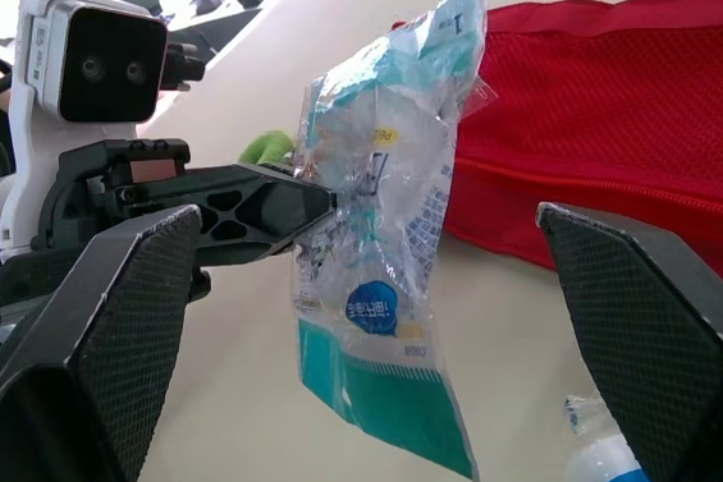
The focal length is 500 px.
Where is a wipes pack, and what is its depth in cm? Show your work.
Position in the image: (383, 114)
Edge pixels: (383, 438), (391, 32)
Size in the image = √((391 − 383)² + (438 − 32)²) = 406 px
Actual size ≈ 11.2 cm
Distance = focal length × actual size ÷ size in the image = 500 × 11.2 ÷ 406 = 13.8 cm
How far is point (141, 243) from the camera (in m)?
0.074
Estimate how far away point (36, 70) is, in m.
0.184
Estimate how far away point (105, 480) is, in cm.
6.4
